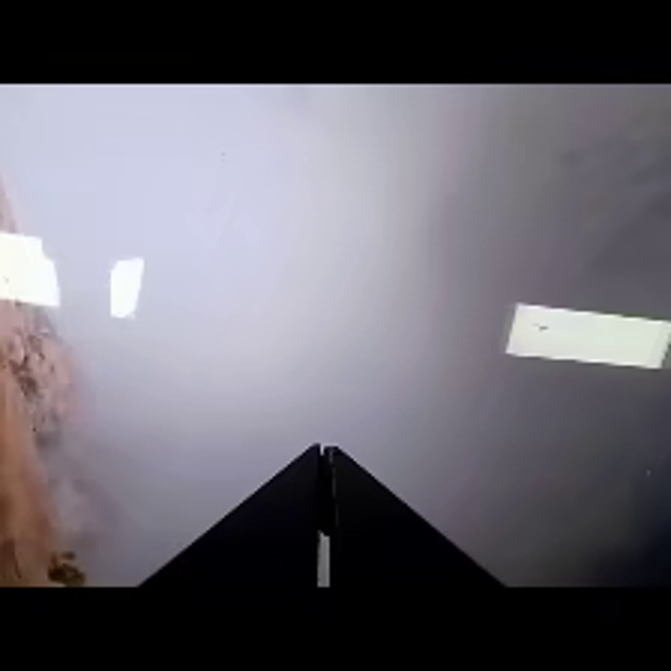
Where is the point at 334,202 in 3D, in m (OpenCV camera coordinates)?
(0.012, -0.082, 0.405)

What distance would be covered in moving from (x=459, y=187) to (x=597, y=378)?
170 millimetres

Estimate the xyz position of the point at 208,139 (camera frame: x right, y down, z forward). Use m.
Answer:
(-0.055, -0.109, 0.376)

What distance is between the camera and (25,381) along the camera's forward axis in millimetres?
385

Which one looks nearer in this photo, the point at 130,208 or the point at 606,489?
the point at 130,208

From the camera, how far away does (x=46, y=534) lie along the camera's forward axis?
0.411 meters

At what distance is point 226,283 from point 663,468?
13.84 inches

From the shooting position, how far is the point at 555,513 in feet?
1.672

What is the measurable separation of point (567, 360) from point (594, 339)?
2.3 cm

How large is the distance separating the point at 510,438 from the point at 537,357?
0.057 meters

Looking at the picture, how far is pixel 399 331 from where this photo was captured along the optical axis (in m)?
0.438

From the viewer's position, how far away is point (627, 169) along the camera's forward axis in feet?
1.476

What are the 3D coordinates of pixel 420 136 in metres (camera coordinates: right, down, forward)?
(0.061, -0.120, 0.408)

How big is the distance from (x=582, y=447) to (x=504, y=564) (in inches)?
3.92

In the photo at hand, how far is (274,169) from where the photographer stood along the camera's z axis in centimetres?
39.1

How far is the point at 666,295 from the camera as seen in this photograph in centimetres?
48.5

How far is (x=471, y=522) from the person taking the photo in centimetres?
49.2

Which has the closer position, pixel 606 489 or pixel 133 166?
pixel 133 166

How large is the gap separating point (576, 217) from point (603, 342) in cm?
9.0

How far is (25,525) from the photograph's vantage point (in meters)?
0.406
